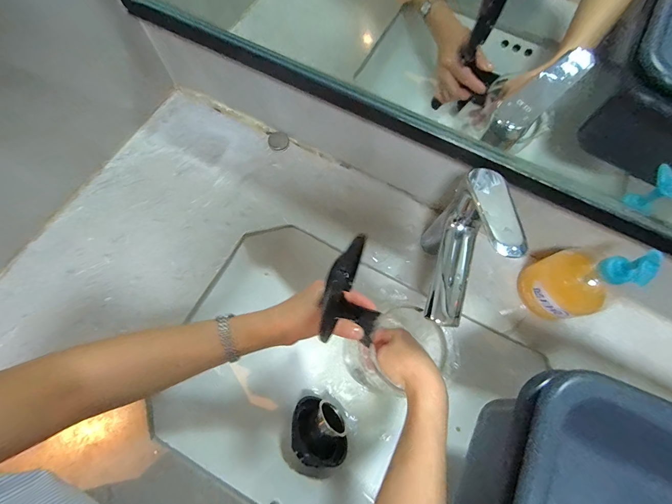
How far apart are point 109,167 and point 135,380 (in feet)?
1.24

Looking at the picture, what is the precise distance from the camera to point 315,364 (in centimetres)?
55.3

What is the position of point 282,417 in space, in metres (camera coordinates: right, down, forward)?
(-0.089, 0.277, 0.514)

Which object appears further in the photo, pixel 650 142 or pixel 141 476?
pixel 650 142

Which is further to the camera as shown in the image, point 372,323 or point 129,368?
point 372,323

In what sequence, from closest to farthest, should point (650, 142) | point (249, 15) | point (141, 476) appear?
point (141, 476)
point (650, 142)
point (249, 15)

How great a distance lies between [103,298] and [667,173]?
2.342 ft

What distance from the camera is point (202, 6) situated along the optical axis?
54.7 cm

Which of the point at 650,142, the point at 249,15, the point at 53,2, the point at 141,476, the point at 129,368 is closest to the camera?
the point at 129,368

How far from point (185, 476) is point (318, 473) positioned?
0.19 metres

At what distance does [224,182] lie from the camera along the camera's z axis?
50.4 cm

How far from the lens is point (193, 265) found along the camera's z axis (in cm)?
45.4

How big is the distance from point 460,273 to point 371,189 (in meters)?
0.22

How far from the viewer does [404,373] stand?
1.100 feet

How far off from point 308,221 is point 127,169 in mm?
317

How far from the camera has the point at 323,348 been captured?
0.56m

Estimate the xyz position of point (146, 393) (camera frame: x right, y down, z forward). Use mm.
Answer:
(-198, 148, 321)

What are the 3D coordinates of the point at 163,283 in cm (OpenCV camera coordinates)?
(-24.7, 4.6, 44.1)

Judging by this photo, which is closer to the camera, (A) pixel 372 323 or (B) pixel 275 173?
(A) pixel 372 323

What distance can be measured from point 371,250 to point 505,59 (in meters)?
0.54

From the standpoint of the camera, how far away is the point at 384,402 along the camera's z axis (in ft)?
1.80

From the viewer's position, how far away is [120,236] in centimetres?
47.3

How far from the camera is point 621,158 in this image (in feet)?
1.72
